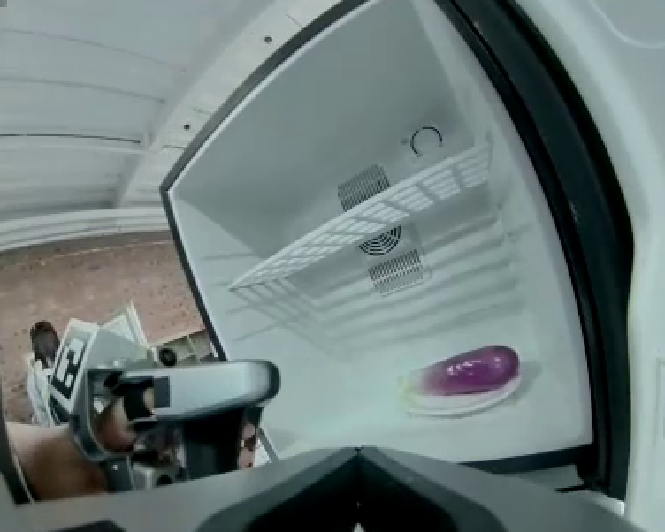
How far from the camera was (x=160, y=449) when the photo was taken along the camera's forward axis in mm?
150

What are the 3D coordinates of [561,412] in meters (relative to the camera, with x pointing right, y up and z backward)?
(0.208, -0.125, -0.166)

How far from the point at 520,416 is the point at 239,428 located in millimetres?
263

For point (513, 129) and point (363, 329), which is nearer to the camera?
point (513, 129)

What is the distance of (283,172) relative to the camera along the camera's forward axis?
0.417 metres

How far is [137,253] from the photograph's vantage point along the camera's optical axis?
8.928ft

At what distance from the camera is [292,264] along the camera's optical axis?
0.394 metres

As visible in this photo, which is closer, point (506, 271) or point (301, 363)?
point (506, 271)

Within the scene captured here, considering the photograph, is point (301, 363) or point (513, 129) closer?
point (513, 129)

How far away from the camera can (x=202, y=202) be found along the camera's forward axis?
39.2 cm

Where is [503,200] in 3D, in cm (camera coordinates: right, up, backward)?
(17.7, 7.6, -25.4)

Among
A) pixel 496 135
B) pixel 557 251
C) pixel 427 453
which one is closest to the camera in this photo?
pixel 557 251

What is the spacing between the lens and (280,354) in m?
0.407

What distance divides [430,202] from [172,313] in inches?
124.41

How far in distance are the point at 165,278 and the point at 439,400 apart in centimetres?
330.3

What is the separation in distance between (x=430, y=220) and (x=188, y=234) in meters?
0.352

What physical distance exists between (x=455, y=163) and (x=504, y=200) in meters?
0.075

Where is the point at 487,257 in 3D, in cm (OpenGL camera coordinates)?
(22.5, 2.0, -35.7)

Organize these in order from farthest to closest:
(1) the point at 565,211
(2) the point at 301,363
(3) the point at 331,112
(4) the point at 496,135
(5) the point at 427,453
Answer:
(2) the point at 301,363, (3) the point at 331,112, (5) the point at 427,453, (4) the point at 496,135, (1) the point at 565,211

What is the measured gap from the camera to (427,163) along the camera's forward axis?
0.389 m

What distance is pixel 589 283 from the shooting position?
0.350 feet

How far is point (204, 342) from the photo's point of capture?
2.846m

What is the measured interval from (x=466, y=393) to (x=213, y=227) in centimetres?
42.9
